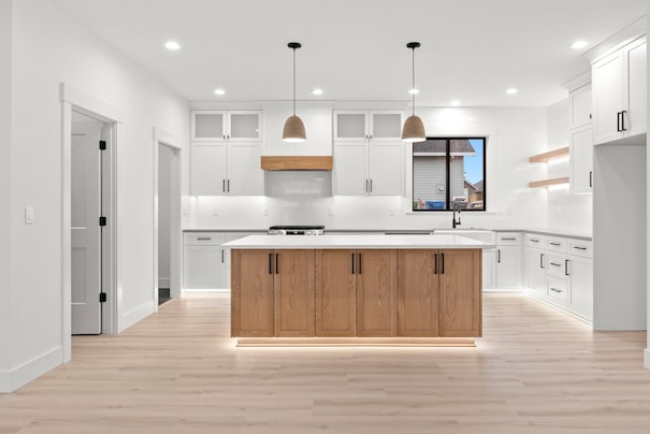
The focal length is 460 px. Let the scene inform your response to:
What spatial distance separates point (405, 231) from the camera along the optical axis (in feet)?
21.2

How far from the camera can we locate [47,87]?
336 centimetres

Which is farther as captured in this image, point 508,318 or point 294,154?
point 294,154

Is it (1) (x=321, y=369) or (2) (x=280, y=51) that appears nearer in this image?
(1) (x=321, y=369)

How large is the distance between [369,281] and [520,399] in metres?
1.46

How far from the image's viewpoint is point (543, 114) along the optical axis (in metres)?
6.79

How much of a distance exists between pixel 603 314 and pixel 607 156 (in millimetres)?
1548

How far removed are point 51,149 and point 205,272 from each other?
3.19 metres

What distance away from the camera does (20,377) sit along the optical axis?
3042 millimetres

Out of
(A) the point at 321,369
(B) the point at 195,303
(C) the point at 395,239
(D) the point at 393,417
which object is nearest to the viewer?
(D) the point at 393,417

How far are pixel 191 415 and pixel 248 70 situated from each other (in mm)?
3688

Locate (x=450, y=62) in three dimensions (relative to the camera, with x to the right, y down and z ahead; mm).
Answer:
(1317, -1616, 4797)

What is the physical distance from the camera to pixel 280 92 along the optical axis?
6.07 m

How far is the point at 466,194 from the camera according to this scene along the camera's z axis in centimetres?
696

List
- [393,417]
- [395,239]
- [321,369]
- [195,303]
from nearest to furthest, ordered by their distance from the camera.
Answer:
[393,417], [321,369], [395,239], [195,303]

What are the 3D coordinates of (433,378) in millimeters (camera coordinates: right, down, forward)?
(750, 1118, 3184)

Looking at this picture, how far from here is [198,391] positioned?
297 cm

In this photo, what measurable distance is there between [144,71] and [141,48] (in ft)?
2.24

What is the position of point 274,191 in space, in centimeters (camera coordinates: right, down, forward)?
(-76, -38, 688)

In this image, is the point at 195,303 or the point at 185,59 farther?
the point at 195,303

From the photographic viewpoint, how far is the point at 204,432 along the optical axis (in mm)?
2417

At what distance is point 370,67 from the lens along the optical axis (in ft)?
16.3

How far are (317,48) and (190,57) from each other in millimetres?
1322
